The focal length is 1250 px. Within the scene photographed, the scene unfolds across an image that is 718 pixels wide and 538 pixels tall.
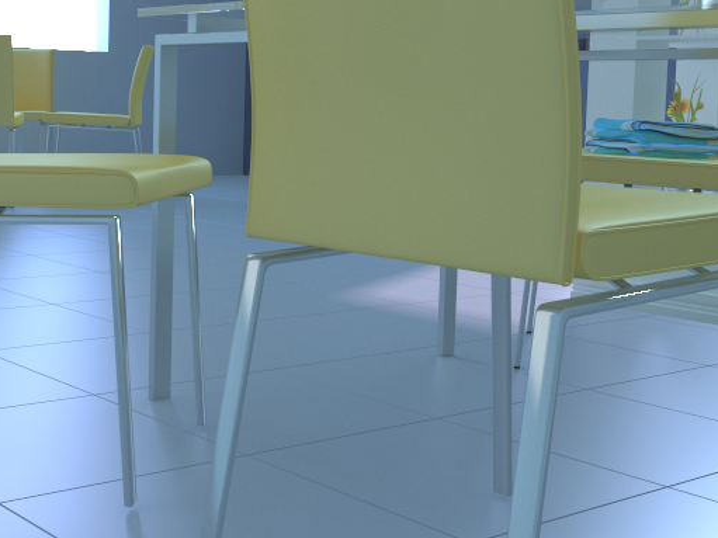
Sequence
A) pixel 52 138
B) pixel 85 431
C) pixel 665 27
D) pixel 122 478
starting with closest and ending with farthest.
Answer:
1. pixel 665 27
2. pixel 122 478
3. pixel 85 431
4. pixel 52 138

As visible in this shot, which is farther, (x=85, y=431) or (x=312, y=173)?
(x=85, y=431)

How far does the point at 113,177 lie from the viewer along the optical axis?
134cm

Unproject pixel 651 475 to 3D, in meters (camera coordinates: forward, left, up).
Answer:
(1.63, -0.37, -0.26)

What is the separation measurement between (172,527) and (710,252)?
2.10ft

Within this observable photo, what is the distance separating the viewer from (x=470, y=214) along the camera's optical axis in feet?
3.16

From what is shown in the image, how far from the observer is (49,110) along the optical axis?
628 centimetres

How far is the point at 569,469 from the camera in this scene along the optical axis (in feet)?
5.37

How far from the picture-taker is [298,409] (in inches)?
74.0

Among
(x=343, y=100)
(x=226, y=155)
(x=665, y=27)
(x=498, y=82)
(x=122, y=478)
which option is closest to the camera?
(x=498, y=82)

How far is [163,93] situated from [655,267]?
3.32 ft

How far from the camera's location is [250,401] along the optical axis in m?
1.92

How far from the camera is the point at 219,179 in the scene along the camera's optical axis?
718 centimetres

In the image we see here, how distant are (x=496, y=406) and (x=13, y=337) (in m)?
1.17

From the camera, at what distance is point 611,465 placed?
166 cm

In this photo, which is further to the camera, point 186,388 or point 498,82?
point 186,388

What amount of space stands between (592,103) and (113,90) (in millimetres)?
4426

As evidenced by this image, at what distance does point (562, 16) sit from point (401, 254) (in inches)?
9.1

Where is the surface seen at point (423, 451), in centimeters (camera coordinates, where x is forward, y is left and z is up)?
(169, -8, -24)

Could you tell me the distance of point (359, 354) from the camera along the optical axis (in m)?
2.31

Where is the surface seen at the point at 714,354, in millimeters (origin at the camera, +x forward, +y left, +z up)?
(2451, -673, -161)

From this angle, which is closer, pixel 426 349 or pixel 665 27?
pixel 665 27

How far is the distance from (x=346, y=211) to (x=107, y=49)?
241 inches
